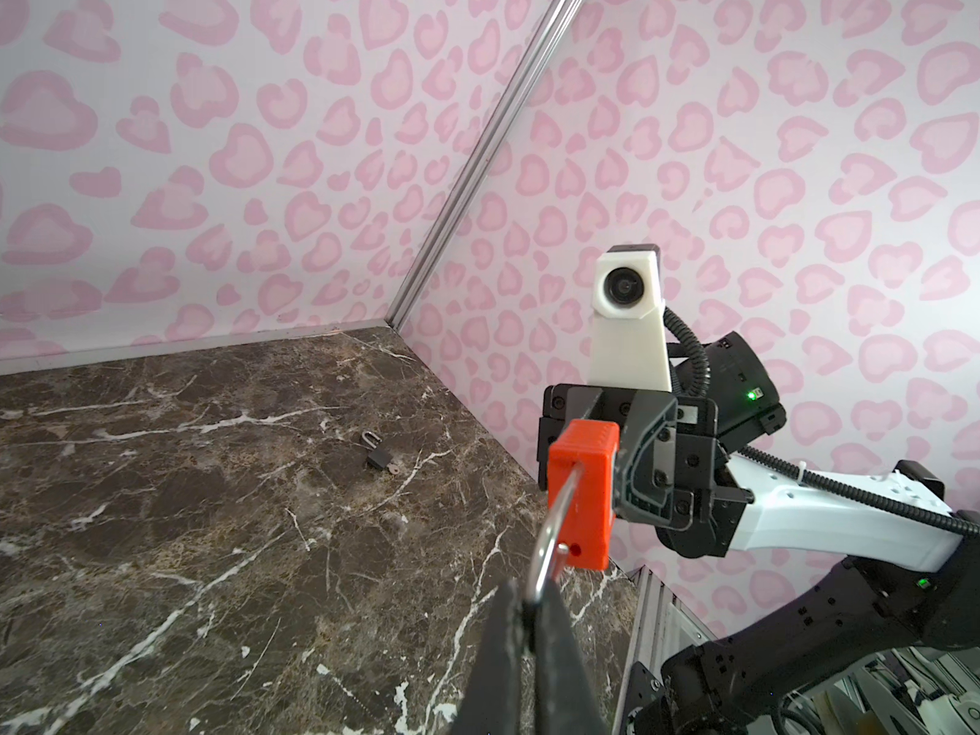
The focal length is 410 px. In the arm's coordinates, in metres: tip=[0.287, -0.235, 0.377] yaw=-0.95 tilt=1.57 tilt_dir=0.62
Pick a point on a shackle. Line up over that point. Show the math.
Shackle: at (543, 565)
Spot straight below the gripper: (520, 604)
Error right in the picture ≈ -0.002 m
Error up in the picture ≈ 0.001 m
Picture right, in the arm's axes = (cos(yaw), sin(yaw)) = (cos(-0.95), sin(-0.95)) = (0.582, -0.813)
Picture up, in the arm's axes = (-sin(yaw), cos(yaw)) = (0.813, 0.582)
Move = error right × picture right + error up × picture up = -0.002 × (0.582, -0.813) + 0.001 × (0.813, 0.582) = (0.000, 0.002) m
New position = tip + move = (0.287, -0.235) + (0.000, 0.002) = (0.287, -0.233) m
Distance to move = √(0.000² + 0.002²) = 0.002 m
Lined up to begin with (within 0.02 m)? 0.002 < 0.02, so yes
